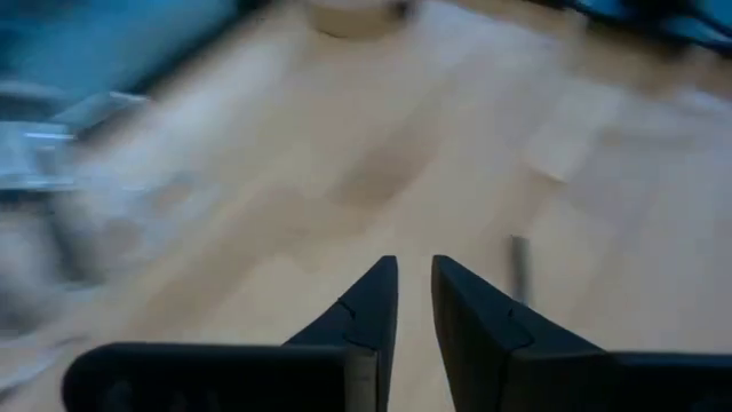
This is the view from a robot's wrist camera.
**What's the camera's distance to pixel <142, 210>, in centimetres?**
30.2 cm

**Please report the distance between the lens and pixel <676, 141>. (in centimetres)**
27.0 cm

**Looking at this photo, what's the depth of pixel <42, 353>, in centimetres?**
25.1 cm

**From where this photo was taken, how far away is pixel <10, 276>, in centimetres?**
28.6 cm

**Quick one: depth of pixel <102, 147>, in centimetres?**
34.9 cm

